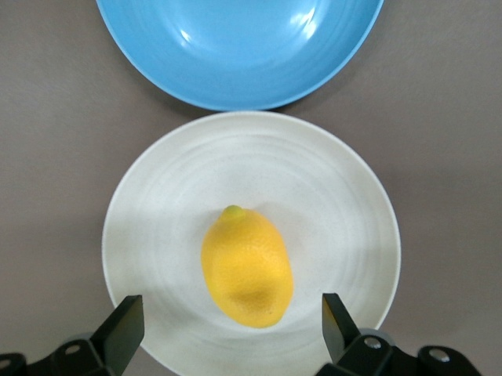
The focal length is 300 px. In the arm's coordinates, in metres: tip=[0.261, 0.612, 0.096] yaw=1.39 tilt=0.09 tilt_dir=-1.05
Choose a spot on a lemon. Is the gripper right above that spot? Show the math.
Lemon: pixel (246, 269)
Where the gripper would land: (239, 272)
Offset right in the picture ≈ 0.005 m
Offset up in the picture ≈ 0.002 m
Picture right, in the arm's axes = (cos(yaw), sin(yaw)) = (cos(1.39), sin(1.39)) = (0.180, 0.984)
Picture up, in the arm's axes = (-sin(yaw), cos(yaw)) = (-0.984, 0.180)
Move = offset right · picture right + offset up · picture up = 0.005 · (0.180, 0.984) + 0.002 · (-0.984, 0.180) = (-0.001, 0.005) m
Target = tip + move = (0.261, 0.612) + (-0.001, 0.005) = (0.260, 0.617) m
Distance to move = √((-0.001)² + 0.005²) = 0.005 m
Lined up (within 0.02 m)? 0.005 < 0.02, so yes
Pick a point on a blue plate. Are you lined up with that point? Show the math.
Blue plate: pixel (222, 55)
Where the gripper would land: (239, 272)
Offset right in the picture ≈ -0.014 m
Offset up in the picture ≈ 0.146 m
Picture right, in the arm's axes = (cos(yaw), sin(yaw)) = (cos(1.39), sin(1.39)) = (0.180, 0.984)
Picture up, in the arm's axes = (-sin(yaw), cos(yaw)) = (-0.984, 0.180)
Move = offset right · picture right + offset up · picture up = -0.014 · (0.180, 0.984) + 0.146 · (-0.984, 0.180) = (-0.146, 0.013) m
Target = tip + move = (0.261, 0.612) + (-0.146, 0.013) = (0.115, 0.625) m
Distance to move = √((-0.146)² + 0.013²) = 0.147 m
Lined up (within 0.02 m)? 0.147 ≥ 0.02, so no
